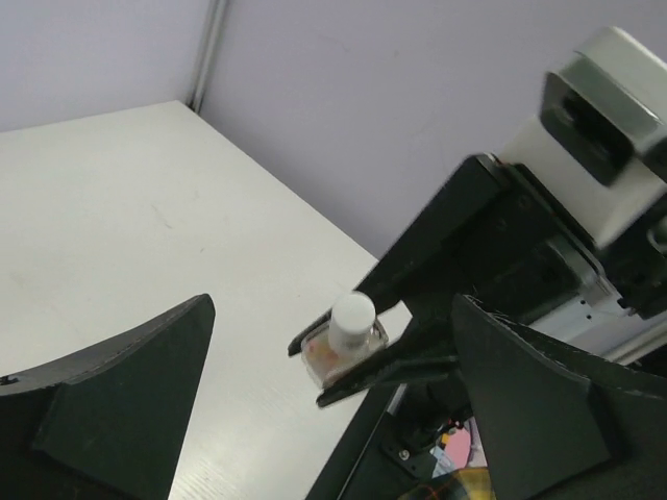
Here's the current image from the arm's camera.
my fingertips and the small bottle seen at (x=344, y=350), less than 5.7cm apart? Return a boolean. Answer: true
